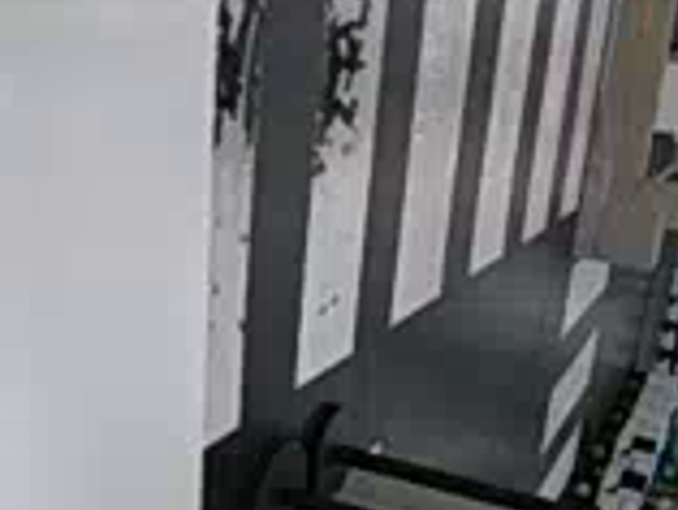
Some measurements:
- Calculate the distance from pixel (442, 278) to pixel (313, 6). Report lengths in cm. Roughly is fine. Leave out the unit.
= 167
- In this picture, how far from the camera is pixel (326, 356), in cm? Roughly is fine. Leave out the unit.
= 289
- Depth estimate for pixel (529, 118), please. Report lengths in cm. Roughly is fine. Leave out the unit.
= 467
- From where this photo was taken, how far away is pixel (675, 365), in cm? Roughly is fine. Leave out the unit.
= 1461
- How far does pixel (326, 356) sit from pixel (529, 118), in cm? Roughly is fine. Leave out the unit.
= 225
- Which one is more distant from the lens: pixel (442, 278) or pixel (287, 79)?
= pixel (442, 278)
